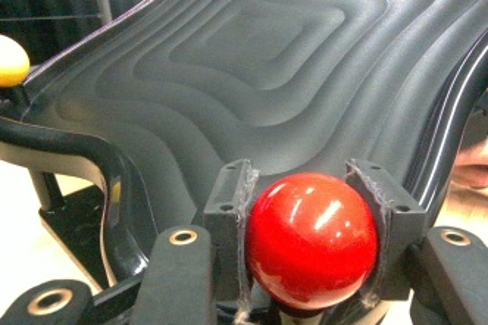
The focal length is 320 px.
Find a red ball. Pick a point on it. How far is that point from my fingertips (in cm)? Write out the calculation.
Where the fingertips would meet: pixel (297, 198), depth ≈ 11.4 cm
Red ball: pixel (312, 238), depth ≈ 7.3 cm
Forward = object depth - fingertip depth = 7.3 - 11.4 = -4.1 cm
Right of the fingertips ≈ 0.0 cm
Down from the fingertips ≈ 0.7 cm
Total distance = √(forward² + right² + down²) = √((-4.1)² + 0.0² + 0.7²) = 4.2 cm
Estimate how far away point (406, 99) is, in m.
0.17
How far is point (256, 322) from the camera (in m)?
0.09
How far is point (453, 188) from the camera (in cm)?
35.8
